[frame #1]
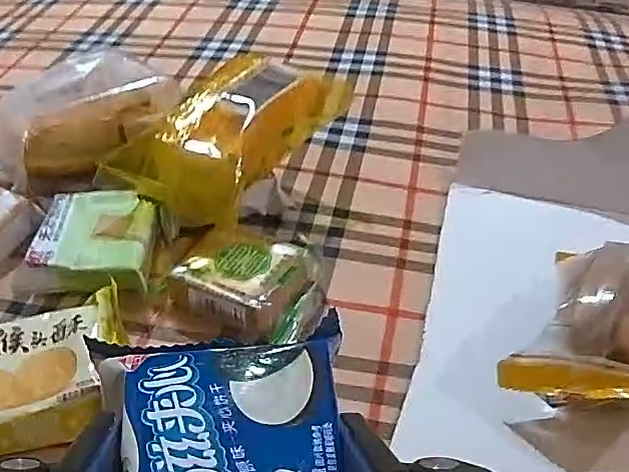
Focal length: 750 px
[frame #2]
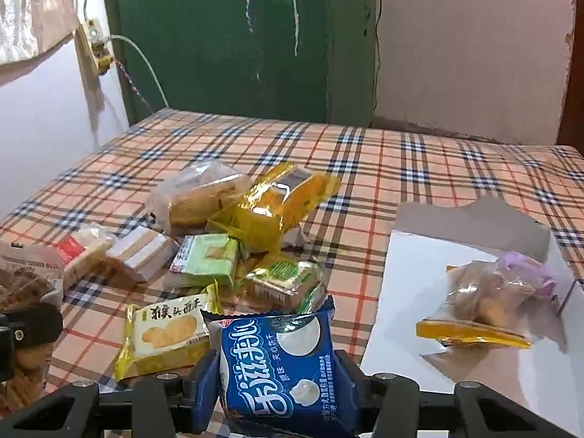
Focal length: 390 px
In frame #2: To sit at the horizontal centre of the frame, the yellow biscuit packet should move right.
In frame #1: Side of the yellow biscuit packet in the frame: left.
